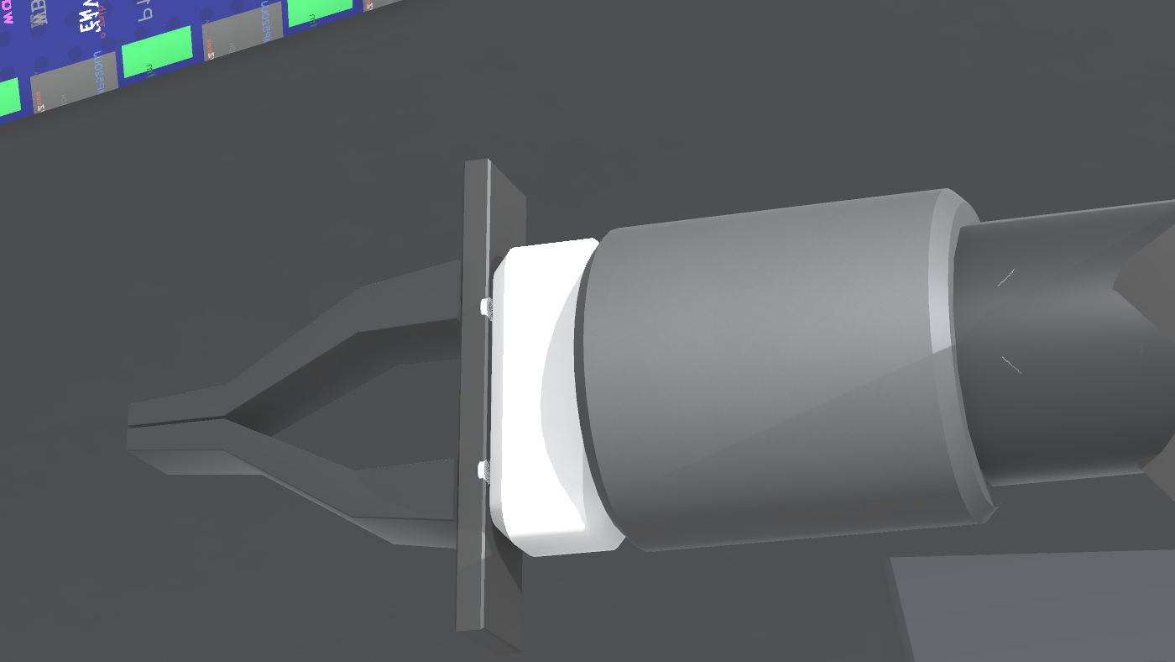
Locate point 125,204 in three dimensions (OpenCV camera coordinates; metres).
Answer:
(-0.412, -0.113, 2.584)

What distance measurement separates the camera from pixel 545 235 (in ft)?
8.328

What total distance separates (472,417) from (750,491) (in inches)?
2.46

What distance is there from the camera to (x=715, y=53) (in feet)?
9.356

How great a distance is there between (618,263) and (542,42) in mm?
2334

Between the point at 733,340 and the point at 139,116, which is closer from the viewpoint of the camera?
the point at 733,340

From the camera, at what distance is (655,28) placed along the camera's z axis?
9.511 feet

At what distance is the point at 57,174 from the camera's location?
2.632 m

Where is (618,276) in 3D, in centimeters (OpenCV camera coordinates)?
(0.6, -1.0, 55.2)

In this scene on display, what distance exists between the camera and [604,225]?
8.380ft

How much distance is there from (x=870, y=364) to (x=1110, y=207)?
0.190 ft

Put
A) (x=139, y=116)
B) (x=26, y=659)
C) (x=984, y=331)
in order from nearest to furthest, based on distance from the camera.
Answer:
(x=984, y=331), (x=26, y=659), (x=139, y=116)

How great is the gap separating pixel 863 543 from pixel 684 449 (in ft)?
5.309

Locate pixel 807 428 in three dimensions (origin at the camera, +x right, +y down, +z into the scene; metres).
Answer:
(0.041, 0.018, 0.534)

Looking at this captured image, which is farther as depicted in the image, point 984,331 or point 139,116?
point 139,116

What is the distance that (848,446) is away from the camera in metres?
0.533

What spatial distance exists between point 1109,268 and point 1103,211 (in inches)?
0.67

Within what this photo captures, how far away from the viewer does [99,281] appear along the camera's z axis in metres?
2.467

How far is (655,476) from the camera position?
21.48 inches

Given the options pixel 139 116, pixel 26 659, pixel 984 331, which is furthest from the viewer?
pixel 139 116

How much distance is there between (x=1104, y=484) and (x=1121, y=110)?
0.638 metres

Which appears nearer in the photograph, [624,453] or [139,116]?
[624,453]

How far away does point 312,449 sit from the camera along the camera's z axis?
2.248 m
